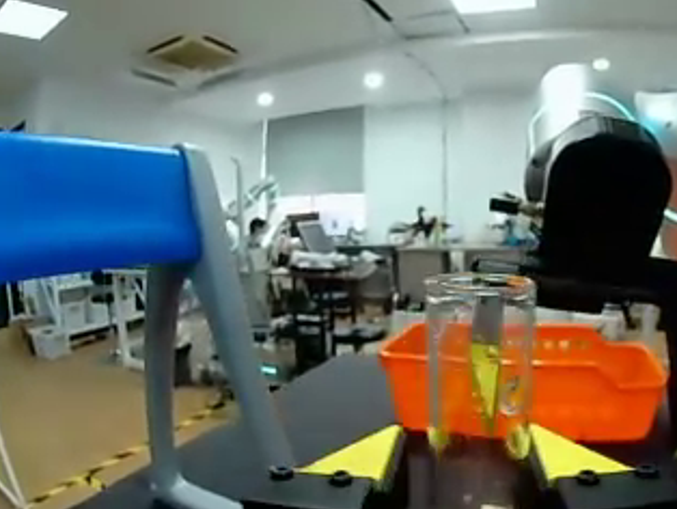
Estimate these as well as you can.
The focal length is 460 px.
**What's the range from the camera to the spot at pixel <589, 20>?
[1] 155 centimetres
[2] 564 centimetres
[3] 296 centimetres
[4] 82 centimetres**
[3] 296 centimetres

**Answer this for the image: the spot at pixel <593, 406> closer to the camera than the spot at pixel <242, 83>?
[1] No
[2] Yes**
[2] Yes

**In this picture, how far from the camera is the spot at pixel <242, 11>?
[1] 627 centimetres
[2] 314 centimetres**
[2] 314 centimetres

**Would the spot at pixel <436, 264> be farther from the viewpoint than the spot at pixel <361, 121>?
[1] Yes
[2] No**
[2] No

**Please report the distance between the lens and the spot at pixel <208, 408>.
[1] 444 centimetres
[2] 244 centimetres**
[2] 244 centimetres

